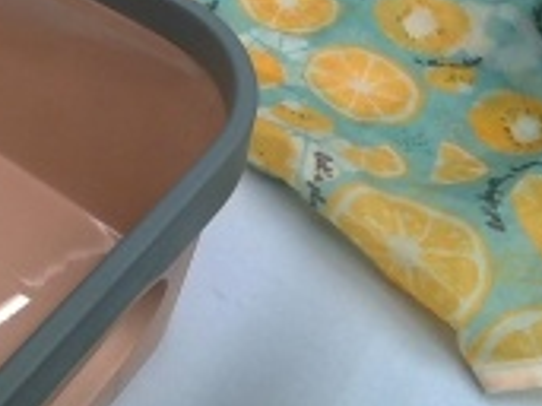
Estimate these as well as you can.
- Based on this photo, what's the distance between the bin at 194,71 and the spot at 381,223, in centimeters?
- The distance is about 8.9 centimetres.
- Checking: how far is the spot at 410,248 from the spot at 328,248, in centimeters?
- roughly 2.6 centimetres
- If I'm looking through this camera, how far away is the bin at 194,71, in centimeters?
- 15.7 centimetres.
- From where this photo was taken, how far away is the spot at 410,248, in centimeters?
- It's roughly 21.7 centimetres from the lens.
